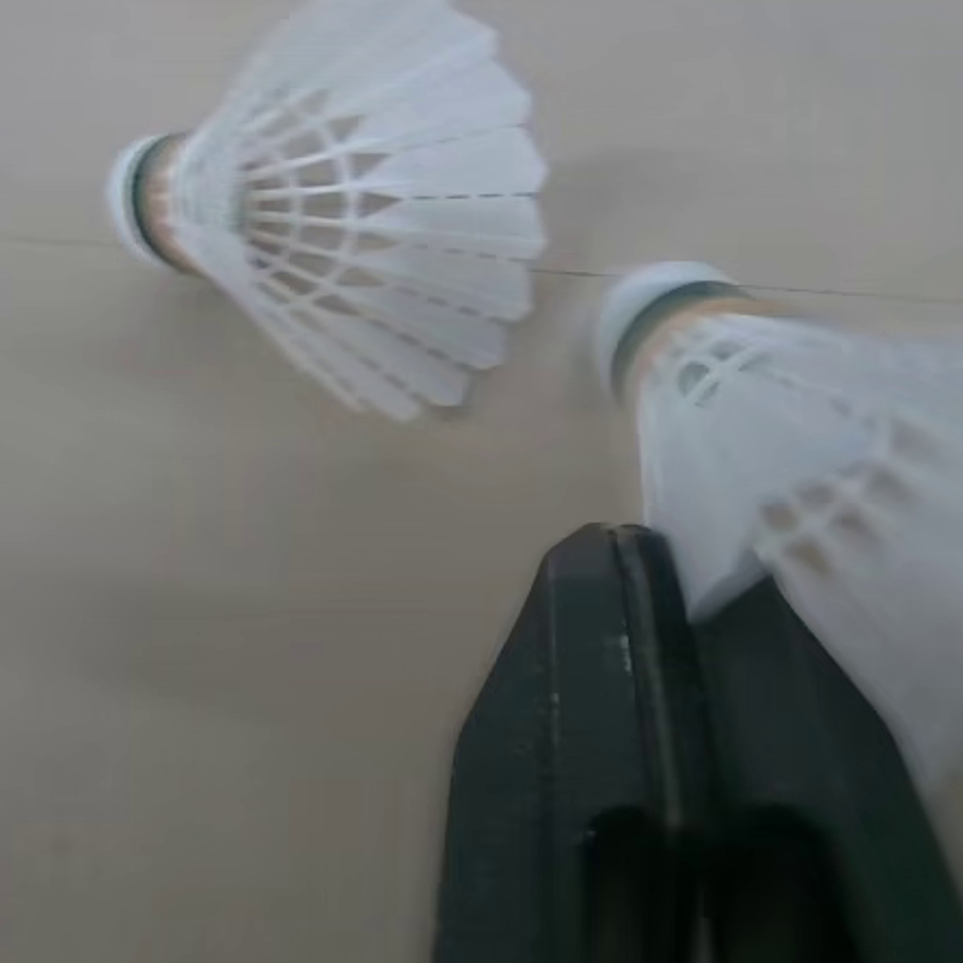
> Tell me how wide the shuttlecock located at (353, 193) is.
~6.5 cm.
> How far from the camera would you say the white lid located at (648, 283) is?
~13.3 cm.
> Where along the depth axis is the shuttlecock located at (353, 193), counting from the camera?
~14.6 cm.
